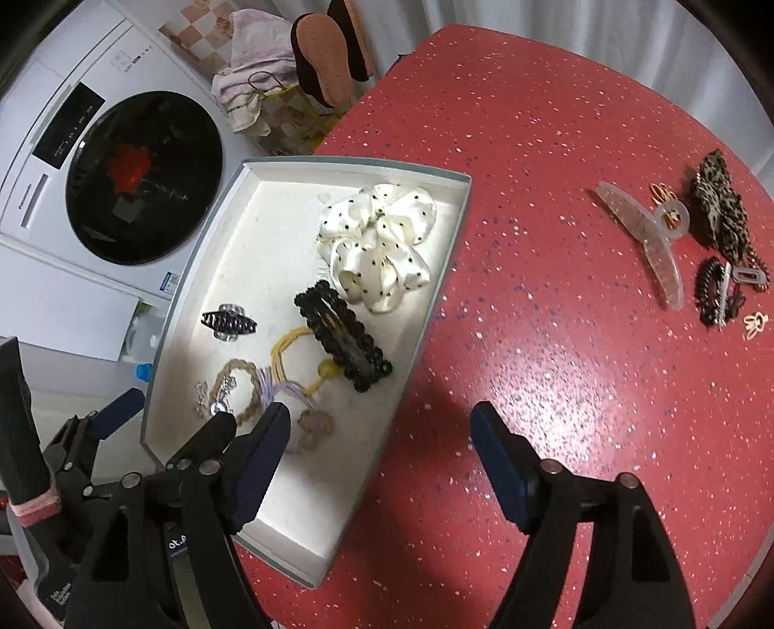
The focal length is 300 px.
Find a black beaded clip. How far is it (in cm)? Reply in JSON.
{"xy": [332, 321], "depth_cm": 19.1}
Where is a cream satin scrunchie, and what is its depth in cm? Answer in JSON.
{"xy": [369, 234], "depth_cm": 17.4}
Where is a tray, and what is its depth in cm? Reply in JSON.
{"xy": [256, 256], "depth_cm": 23.3}
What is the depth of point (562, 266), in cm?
17.0
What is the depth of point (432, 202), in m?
0.183
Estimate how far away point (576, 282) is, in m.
0.165
